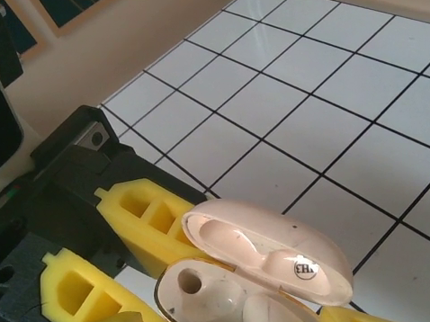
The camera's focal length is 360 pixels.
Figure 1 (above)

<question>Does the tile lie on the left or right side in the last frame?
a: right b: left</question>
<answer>a: right</answer>
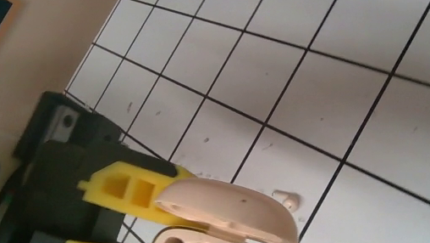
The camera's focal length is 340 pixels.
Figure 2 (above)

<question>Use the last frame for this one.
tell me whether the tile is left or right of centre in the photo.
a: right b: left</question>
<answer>a: right</answer>
